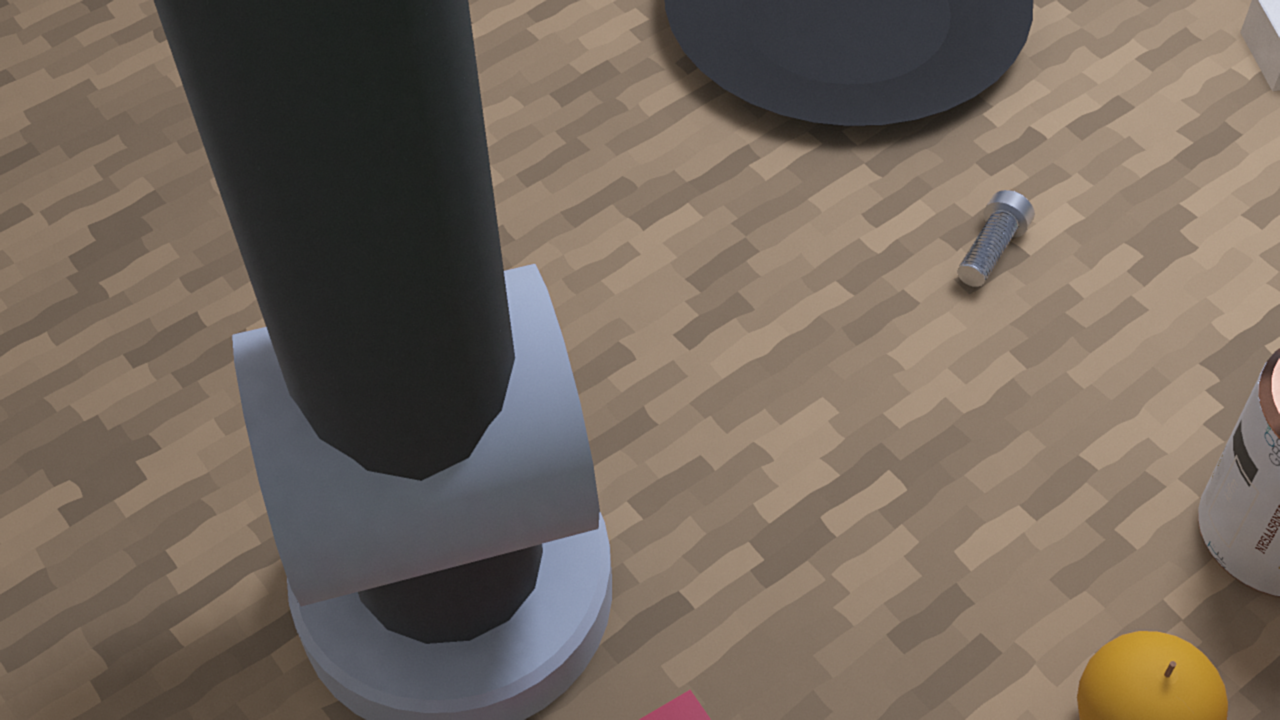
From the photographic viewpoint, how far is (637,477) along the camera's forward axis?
2.618ft

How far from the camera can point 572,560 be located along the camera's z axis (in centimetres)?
73.2

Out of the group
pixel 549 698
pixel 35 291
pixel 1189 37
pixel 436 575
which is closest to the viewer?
pixel 436 575

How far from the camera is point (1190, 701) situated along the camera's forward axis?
66.6 cm

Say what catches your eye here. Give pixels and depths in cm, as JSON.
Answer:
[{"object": "bolt", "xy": [995, 235], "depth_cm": 85.8}]

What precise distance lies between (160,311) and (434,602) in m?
0.278

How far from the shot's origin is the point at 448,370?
0.554 m

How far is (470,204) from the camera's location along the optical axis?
1.657 feet

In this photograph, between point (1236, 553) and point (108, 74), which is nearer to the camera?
point (1236, 553)

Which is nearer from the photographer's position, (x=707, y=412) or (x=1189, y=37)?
(x=707, y=412)

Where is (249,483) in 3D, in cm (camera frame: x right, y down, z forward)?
(-18.9, 6.0, 80.1)

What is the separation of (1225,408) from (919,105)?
0.237m

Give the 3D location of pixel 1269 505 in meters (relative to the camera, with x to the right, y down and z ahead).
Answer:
(0.269, 0.062, 0.705)

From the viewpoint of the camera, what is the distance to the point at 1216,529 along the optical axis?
0.750 metres

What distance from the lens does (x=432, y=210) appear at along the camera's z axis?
1.606 feet

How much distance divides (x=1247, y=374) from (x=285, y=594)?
48.2 cm

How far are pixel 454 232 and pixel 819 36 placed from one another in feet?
1.686

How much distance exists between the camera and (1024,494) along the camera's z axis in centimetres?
78.8
